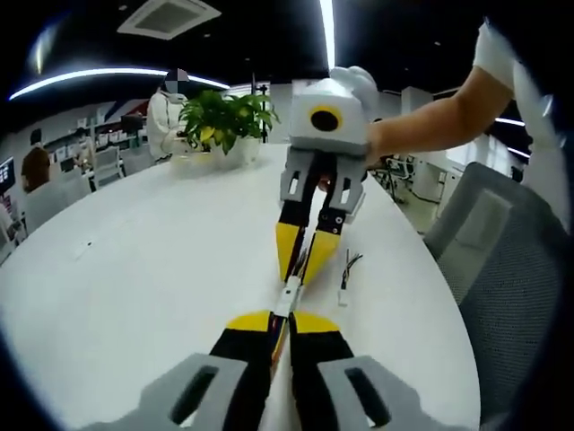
Is the large round white table at x=134, y=269 at less than 30 cm from the camera? Write 1 for yes and 0 for no.
Answer:
1
If you measured from the camera, would point x=419, y=200 or the potted plant at x=225, y=122 be closer?
Answer:
the potted plant at x=225, y=122
What is the depth value of point x=225, y=293?
Answer:
roughly 18.1 cm
What's the distance to point x=258, y=335 from the camera position?
Answer:
roughly 7.9 cm
what depth is point x=401, y=138 at
Answer:
roughly 22.4 cm
In this picture, how far from the camera is point x=376, y=249?
Answer:
roughly 25.4 cm
what's the real distance point x=419, y=200 to the potted plant at x=225, y=122
Answer:
roughly 340.2 cm
